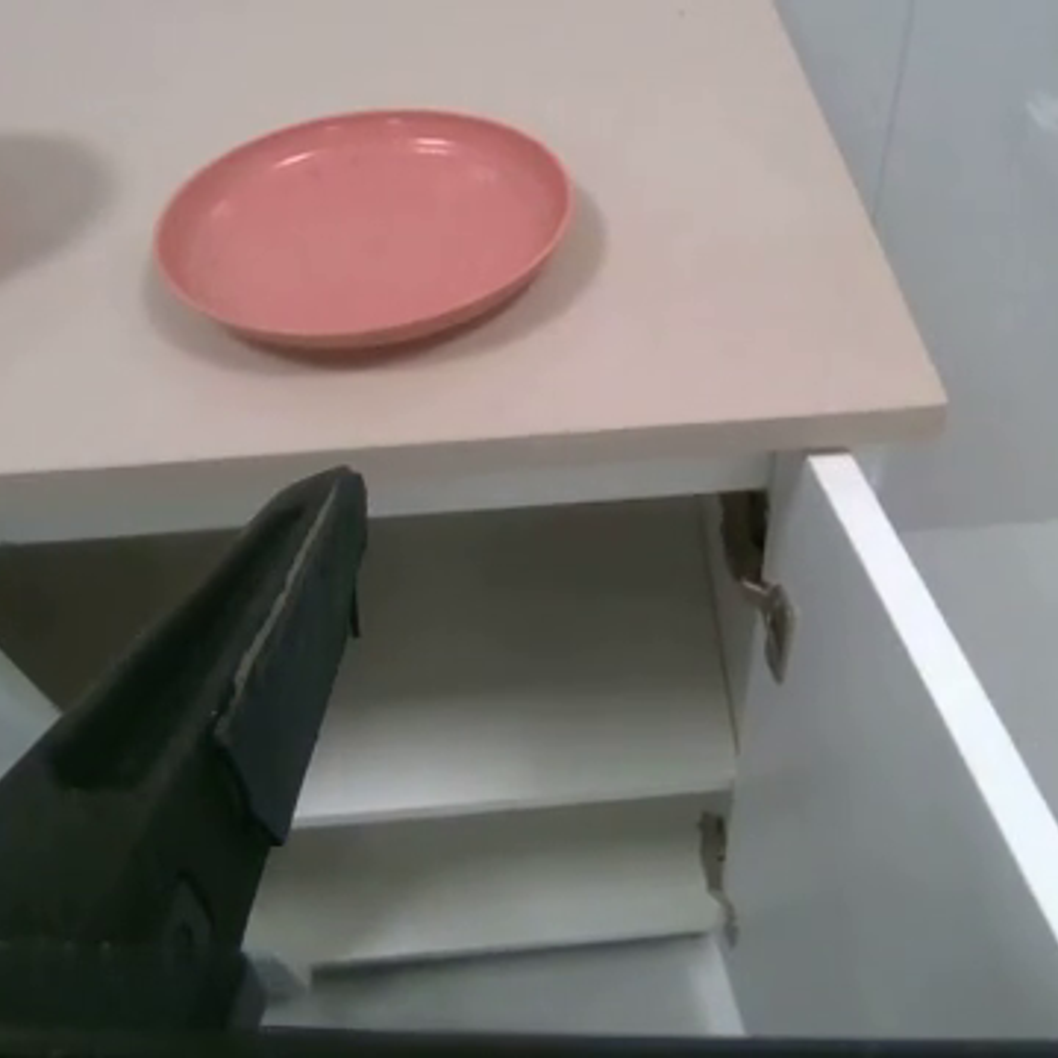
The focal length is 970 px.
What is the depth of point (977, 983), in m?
0.30
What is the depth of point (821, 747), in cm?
42.2
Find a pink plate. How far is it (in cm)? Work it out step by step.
Pixel: (365, 230)
Opposite edges: (162, 269), (569, 188)
Apparent size = √((569 − 162)² + (269 − 188)²) = 415 px
Physical size ≈ 16.3 cm
Depth = focal length × physical size ÷ apparent size = 970 × 16.3 ÷ 415 = 38.1 cm
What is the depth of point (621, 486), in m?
0.39
